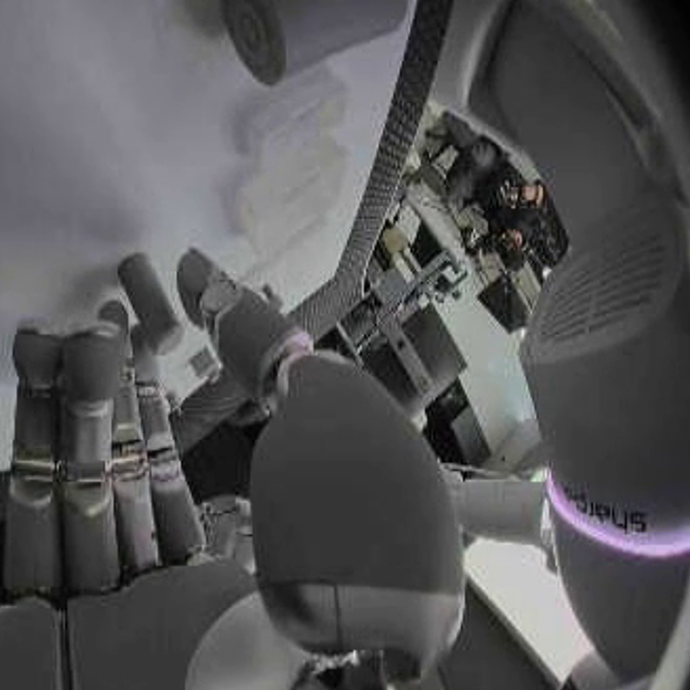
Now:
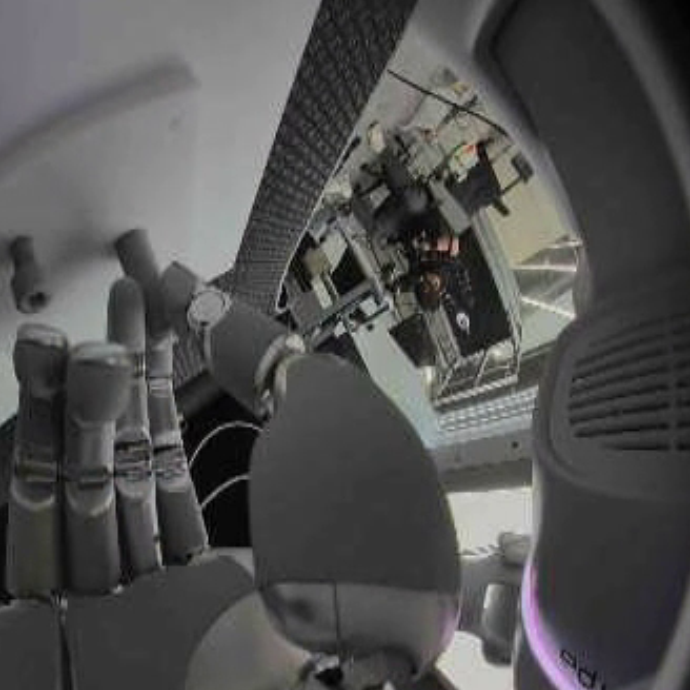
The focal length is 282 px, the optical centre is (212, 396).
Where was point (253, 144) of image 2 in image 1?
[346, 220]
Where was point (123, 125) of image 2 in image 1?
[303, 236]
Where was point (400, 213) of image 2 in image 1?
[471, 172]
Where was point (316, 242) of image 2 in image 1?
[391, 223]
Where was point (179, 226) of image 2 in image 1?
[313, 262]
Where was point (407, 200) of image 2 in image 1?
[475, 158]
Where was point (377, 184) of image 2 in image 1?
[444, 147]
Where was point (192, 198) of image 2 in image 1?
[320, 250]
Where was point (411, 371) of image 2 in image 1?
[501, 336]
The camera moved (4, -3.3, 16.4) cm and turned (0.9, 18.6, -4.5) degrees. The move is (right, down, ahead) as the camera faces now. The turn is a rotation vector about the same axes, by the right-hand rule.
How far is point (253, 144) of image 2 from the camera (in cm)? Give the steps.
In image 1: (346, 220)
Lens distortion: too large to triangulate
Depth by eye ≈ 11.5 cm
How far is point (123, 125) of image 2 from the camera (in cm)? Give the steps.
In image 1: (303, 236)
Lens distortion: too large to triangulate
Depth by eye ≈ 7.2 cm
